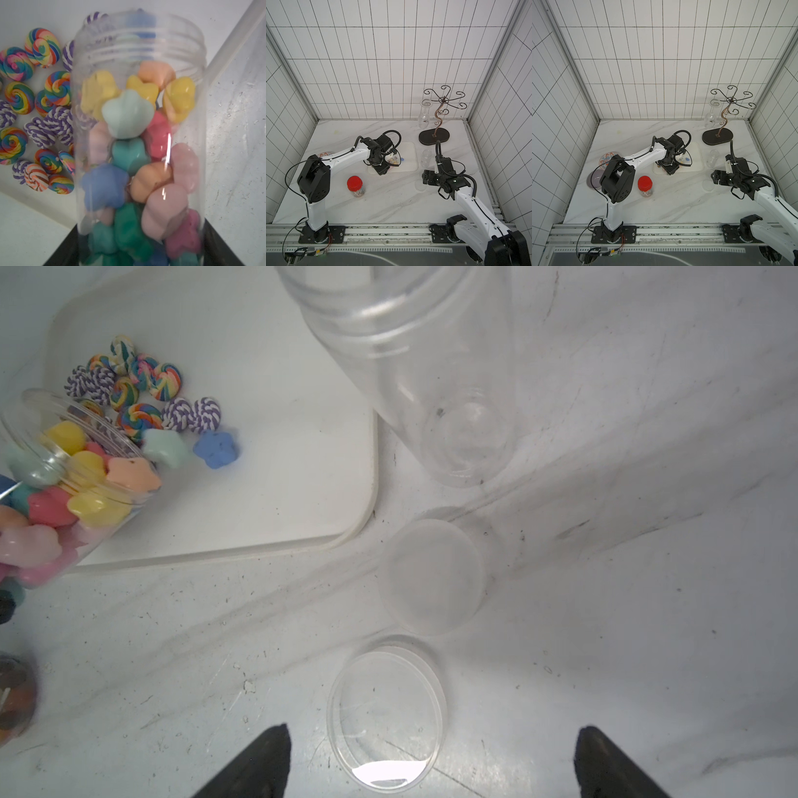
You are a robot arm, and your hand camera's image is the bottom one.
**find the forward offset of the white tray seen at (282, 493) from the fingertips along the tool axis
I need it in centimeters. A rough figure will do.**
approx. 14 cm

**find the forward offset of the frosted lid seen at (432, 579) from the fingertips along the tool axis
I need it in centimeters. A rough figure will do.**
approx. 9 cm

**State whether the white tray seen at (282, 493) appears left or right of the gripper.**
left

